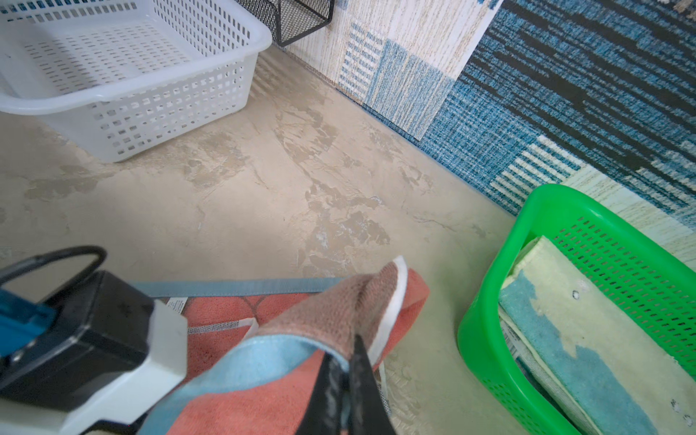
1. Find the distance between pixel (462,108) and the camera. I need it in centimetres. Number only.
39.0
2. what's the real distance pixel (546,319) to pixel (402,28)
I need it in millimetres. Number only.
408
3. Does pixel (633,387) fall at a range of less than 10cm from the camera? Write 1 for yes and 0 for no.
0
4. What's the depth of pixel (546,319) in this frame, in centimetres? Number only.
25.3
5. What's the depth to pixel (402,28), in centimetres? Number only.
37.7
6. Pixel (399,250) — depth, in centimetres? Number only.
31.9
